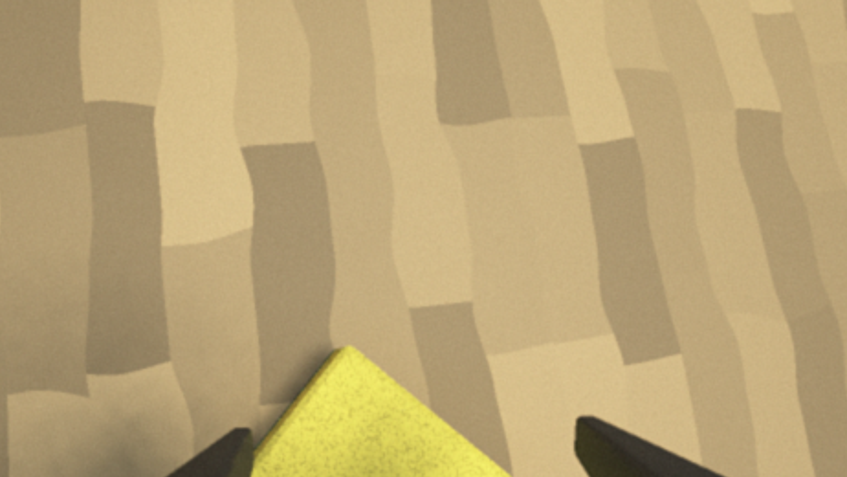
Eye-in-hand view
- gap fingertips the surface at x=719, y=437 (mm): 191
